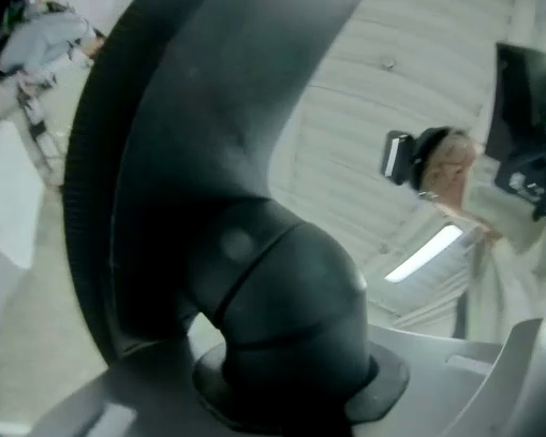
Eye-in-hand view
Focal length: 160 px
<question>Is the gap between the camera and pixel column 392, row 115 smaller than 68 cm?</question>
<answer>No</answer>
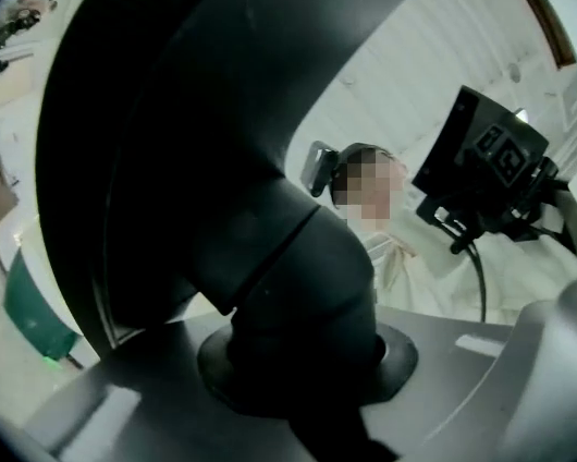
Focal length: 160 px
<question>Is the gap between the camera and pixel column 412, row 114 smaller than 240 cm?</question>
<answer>Yes</answer>
